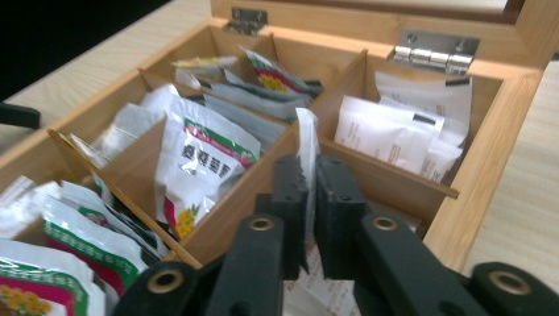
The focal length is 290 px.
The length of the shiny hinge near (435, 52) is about 3.6 cm.
